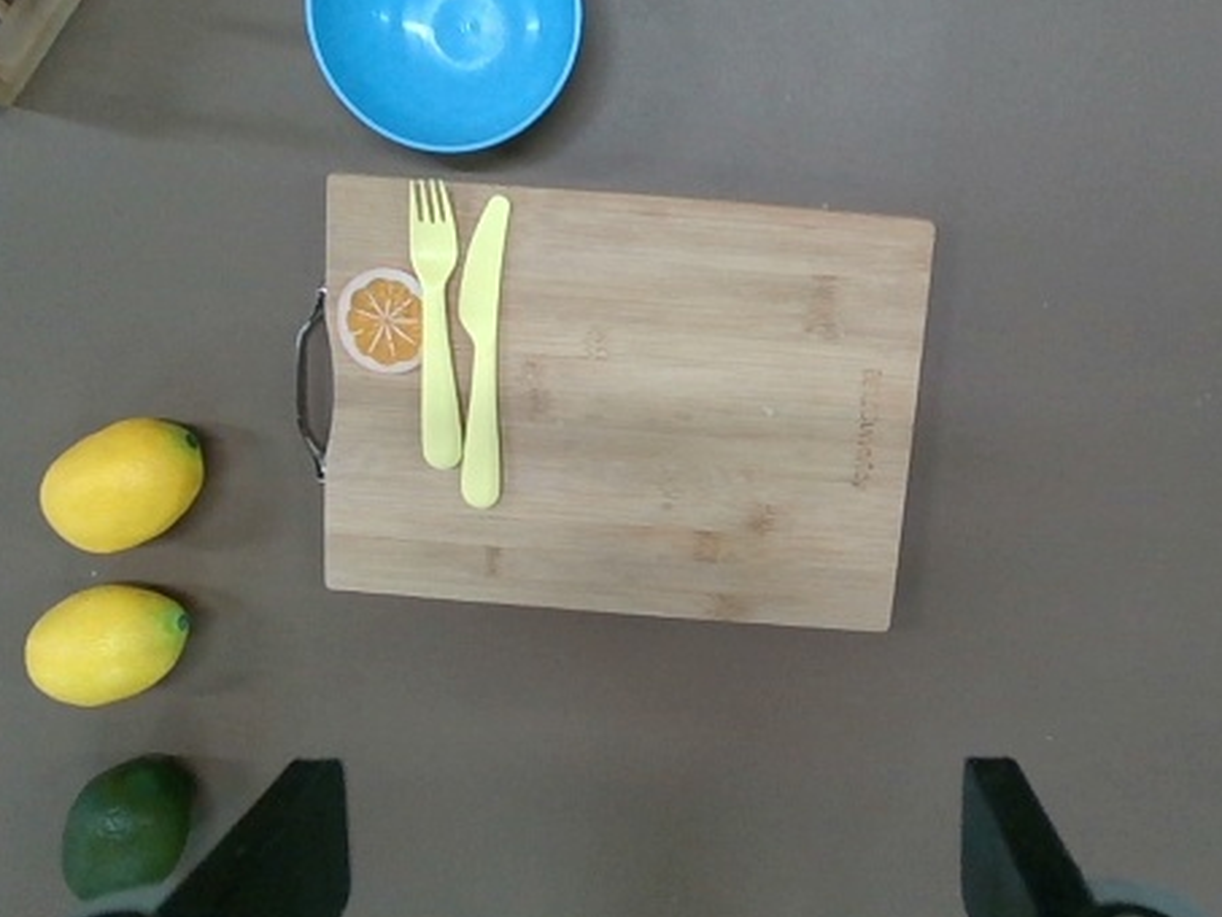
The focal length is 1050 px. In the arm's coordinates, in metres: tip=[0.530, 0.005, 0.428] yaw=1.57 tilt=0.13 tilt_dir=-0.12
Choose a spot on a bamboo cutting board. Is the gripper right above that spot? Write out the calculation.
Bamboo cutting board: at (710, 360)
Spot straight below the gripper: (716, 332)
Gap right in the image ≈ -0.003 m
Gap up in the image ≈ -0.015 m
Image right, in the arm's axes = (cos(yaw), sin(yaw)) = (cos(1.57), sin(1.57)) = (0.001, 1.000)
Image up, in the arm's axes = (-sin(yaw), cos(yaw)) = (-1.000, 0.001)
Move = gap right * image right + gap up * image up = -0.003 * (0.001, 1.000) + (-0.015) * (-1.000, 0.001) = (0.015, -0.003) m
Target = tip + move = (0.530, 0.005) + (0.015, -0.003) = (0.545, 0.002) m
Length of the move = sqrt(0.015^2 + (-0.003)^2) = 0.015 m
Lined up (within 0.02 m)? 0.015 < 0.02, so yes
